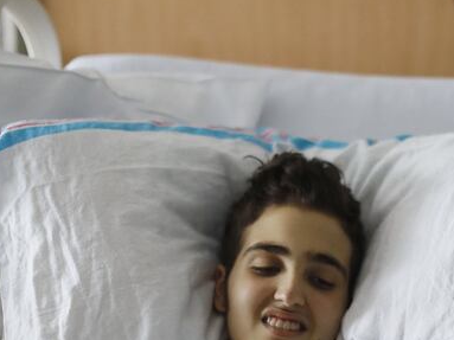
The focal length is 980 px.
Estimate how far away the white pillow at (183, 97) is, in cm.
177.2
